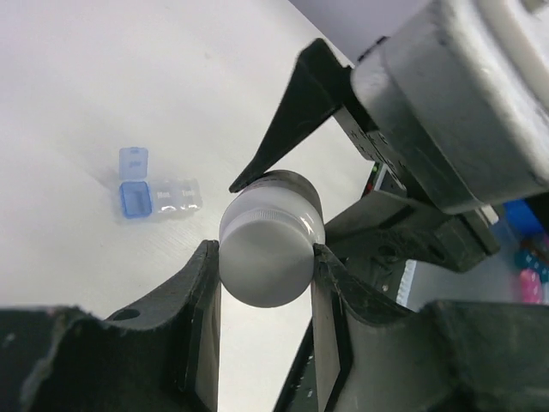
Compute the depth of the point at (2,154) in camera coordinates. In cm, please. 32.9
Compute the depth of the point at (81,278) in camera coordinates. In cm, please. 32.7
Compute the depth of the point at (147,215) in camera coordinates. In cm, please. 36.8
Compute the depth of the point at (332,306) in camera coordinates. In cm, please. 8.9
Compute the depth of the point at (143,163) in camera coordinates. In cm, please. 35.9
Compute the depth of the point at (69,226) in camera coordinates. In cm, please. 33.7
